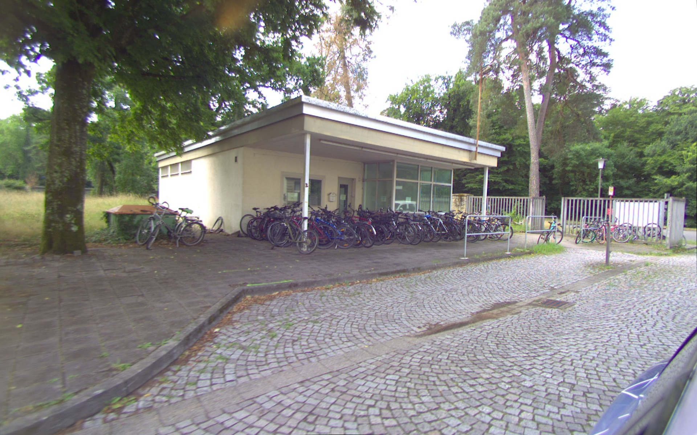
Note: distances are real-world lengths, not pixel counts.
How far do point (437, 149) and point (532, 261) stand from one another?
4641 millimetres

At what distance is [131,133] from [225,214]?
4.98 m

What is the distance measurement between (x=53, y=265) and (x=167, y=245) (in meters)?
2.92

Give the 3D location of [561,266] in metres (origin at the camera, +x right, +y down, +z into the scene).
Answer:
(5.89, 1.39, 9.77)

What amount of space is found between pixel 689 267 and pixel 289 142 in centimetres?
1203

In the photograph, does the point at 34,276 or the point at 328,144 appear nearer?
the point at 34,276

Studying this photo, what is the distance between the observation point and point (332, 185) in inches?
579

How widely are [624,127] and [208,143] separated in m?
63.0

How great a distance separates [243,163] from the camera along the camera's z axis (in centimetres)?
1231

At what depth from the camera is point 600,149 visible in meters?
47.7

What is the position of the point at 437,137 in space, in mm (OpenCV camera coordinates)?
(3215, -2492, 12301)

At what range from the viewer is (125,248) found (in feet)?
27.6

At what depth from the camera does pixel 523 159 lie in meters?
45.9

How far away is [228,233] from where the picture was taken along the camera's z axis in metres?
12.8

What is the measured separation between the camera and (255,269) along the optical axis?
6.93 m

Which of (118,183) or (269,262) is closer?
(269,262)

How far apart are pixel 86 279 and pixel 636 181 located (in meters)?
65.3

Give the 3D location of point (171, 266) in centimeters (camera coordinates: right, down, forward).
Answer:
(-322, 97, 675)

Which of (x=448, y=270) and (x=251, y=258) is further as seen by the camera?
(x=448, y=270)

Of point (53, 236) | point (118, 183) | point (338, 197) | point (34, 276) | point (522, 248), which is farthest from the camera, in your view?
point (118, 183)

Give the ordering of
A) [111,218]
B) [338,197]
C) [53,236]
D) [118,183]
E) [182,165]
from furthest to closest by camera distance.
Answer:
[118,183] → [182,165] → [338,197] → [111,218] → [53,236]

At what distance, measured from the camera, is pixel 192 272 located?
20.8 feet

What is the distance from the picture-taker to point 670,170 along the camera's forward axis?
48.7m
